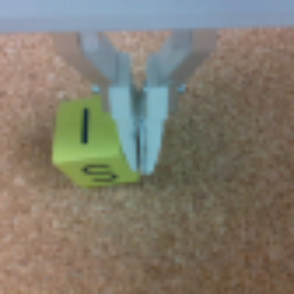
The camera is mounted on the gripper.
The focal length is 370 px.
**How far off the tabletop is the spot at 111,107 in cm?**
around 6.3 cm

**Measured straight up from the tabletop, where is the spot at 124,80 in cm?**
around 7.1 cm

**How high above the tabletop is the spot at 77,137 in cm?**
around 4.7 cm

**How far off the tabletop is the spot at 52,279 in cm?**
around 0.0 cm

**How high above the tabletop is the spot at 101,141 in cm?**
around 4.9 cm

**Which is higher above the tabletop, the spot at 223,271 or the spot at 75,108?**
the spot at 75,108

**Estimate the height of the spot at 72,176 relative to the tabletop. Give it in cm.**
around 1.8 cm

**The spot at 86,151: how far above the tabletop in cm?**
around 4.7 cm

